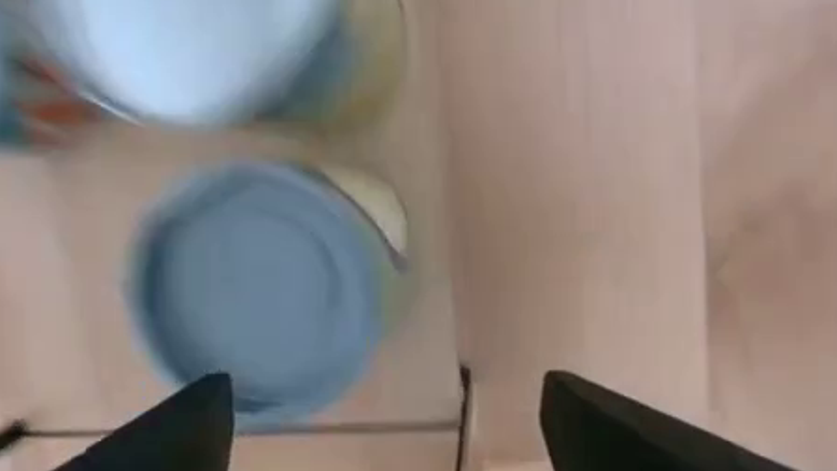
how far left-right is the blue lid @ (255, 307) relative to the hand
Left 32 mm.
